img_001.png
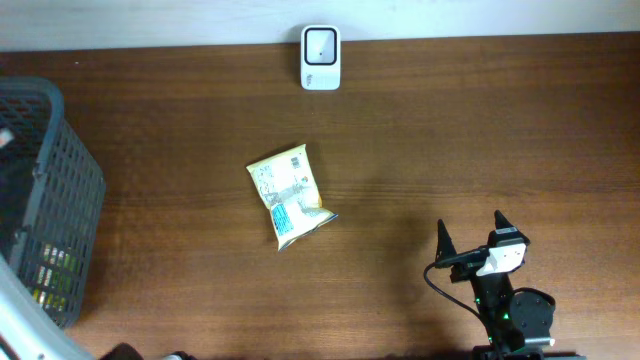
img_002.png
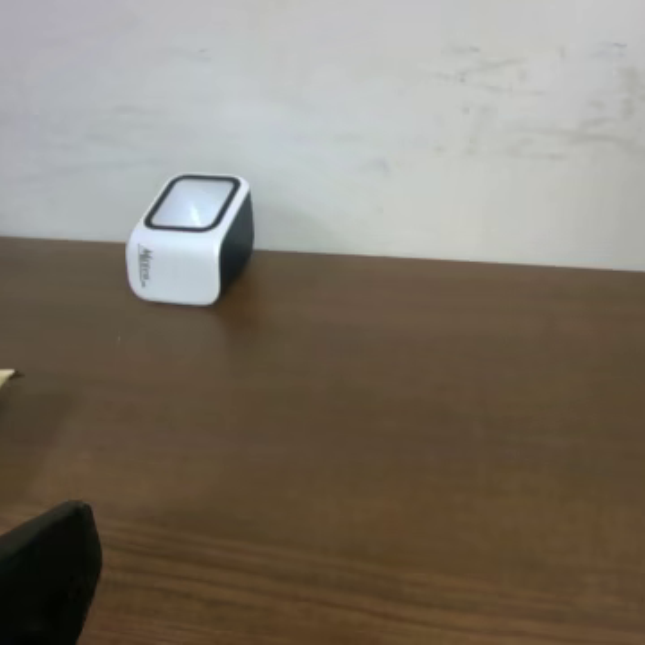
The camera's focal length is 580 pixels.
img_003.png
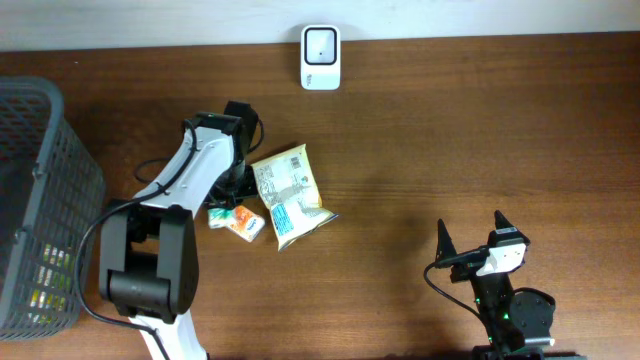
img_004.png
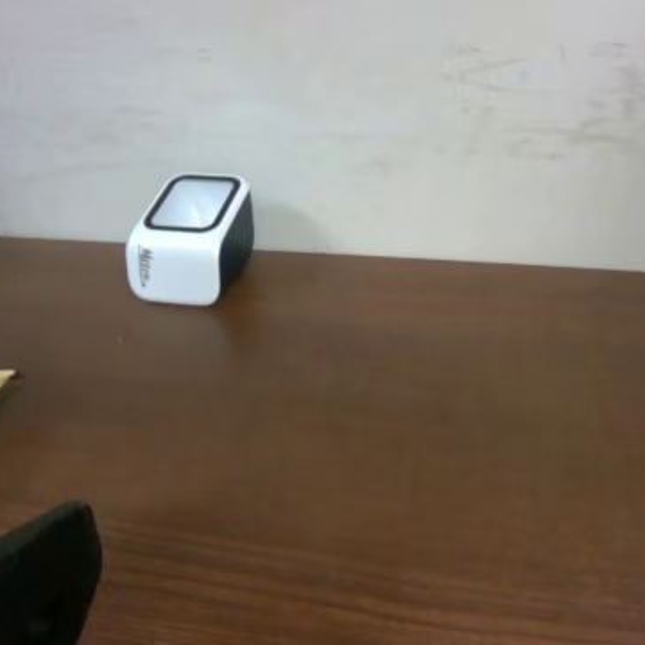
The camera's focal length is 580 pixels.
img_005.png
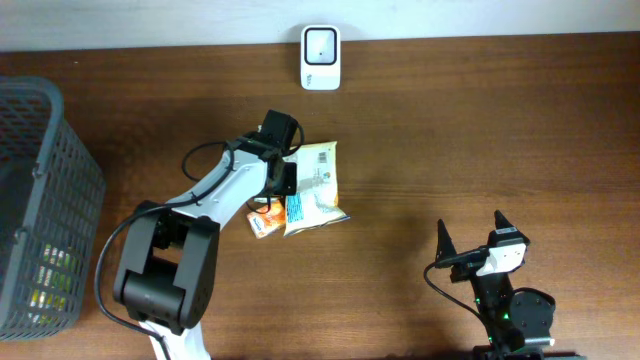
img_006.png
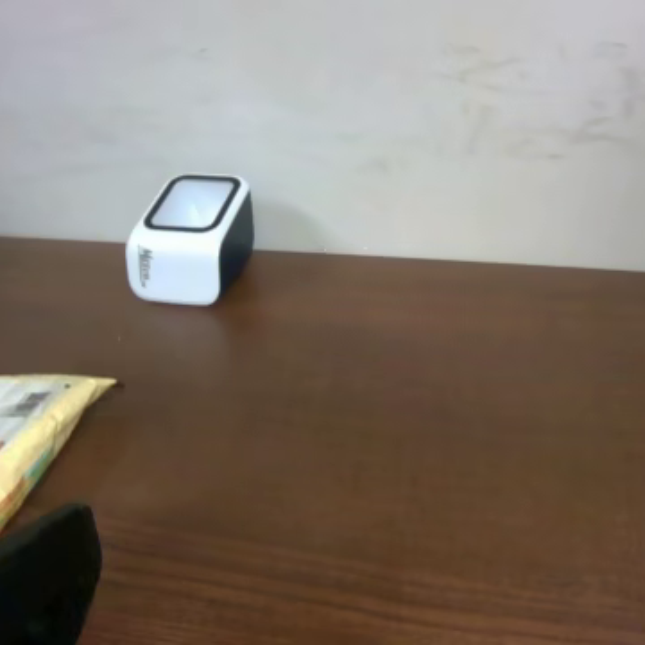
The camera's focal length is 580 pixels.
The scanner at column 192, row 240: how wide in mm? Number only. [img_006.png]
118
